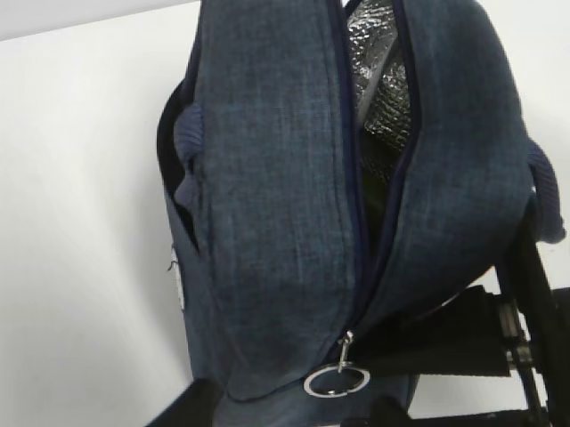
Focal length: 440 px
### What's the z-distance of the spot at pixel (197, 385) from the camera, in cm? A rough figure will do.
13 cm

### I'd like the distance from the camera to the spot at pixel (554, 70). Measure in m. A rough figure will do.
0.49 m

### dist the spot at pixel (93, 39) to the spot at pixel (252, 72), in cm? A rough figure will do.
35 cm

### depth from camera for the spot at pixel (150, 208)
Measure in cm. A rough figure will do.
33 cm

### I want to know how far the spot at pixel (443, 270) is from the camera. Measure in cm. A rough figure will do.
14 cm

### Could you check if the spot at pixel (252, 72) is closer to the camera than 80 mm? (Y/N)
N

